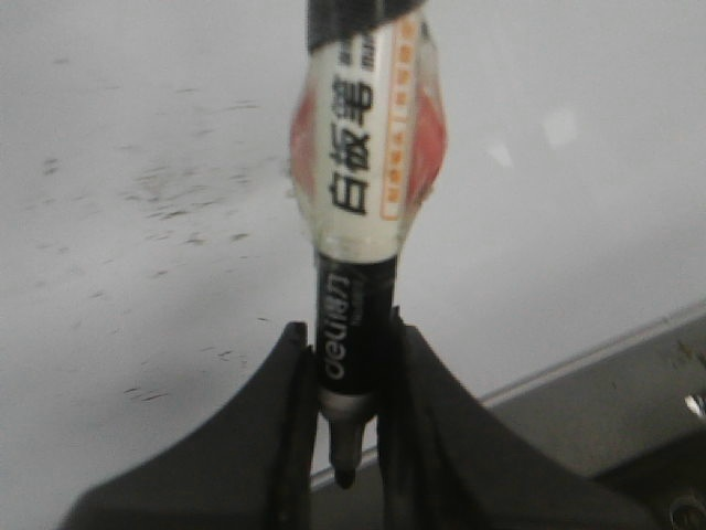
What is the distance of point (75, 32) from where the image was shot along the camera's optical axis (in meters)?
0.186

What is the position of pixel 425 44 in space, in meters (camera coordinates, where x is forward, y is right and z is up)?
(0.085, 0.011, 0.031)

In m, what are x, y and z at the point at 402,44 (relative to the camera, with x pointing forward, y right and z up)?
(0.081, 0.007, 0.029)

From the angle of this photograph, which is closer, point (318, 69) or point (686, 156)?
point (318, 69)

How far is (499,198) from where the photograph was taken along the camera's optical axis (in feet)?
0.899

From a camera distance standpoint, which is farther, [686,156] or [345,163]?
[686,156]

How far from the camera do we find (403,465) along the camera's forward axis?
92 millimetres

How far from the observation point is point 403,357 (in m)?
0.102

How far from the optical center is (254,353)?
0.976 feet

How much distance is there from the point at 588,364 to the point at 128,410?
1.002 ft

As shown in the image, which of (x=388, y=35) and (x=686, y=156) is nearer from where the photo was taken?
(x=388, y=35)

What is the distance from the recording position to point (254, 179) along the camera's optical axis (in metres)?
0.235

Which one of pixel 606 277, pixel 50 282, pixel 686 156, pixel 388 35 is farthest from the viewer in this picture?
pixel 606 277

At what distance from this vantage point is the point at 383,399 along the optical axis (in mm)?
112

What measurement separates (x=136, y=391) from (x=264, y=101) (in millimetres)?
176

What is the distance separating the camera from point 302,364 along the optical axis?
10.2cm

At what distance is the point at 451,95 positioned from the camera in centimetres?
23.5

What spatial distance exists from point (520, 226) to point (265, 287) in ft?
0.453

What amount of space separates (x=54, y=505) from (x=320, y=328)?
0.319m

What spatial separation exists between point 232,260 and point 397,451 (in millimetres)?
175

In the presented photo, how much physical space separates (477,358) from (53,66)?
282mm

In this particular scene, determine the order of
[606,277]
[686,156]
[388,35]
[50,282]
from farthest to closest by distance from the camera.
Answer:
[606,277] → [686,156] → [50,282] → [388,35]

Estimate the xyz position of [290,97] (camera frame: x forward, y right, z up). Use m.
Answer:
(0.217, -0.025, 0.057)
